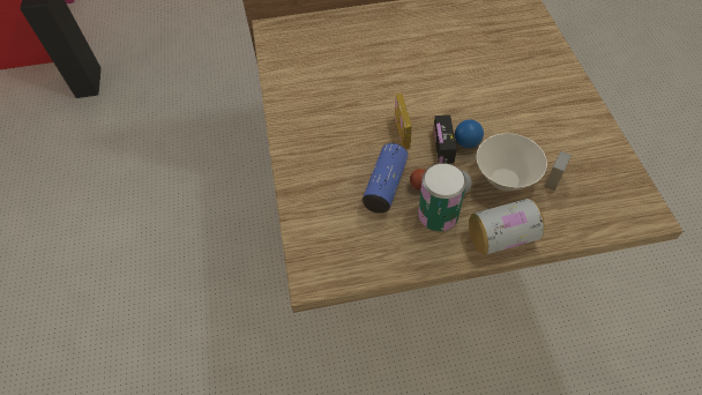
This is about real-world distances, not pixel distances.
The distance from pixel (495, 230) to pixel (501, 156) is 207 millimetres.
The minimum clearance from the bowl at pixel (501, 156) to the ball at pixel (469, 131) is 30 millimetres.
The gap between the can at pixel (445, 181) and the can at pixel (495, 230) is 21 millimetres.
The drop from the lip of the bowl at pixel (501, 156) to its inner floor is 59 millimetres.
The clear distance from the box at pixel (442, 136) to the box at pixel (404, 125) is 52 millimetres.
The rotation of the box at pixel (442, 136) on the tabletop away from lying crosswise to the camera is 88°.
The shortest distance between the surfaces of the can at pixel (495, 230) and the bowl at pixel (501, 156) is 22 millimetres.
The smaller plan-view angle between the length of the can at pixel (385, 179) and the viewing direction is 22°.
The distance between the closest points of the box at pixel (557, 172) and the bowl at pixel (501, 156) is 11 millimetres.
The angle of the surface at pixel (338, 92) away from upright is 90°.
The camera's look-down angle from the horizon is 54°.
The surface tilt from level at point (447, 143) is 2°.
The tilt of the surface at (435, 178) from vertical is 90°.
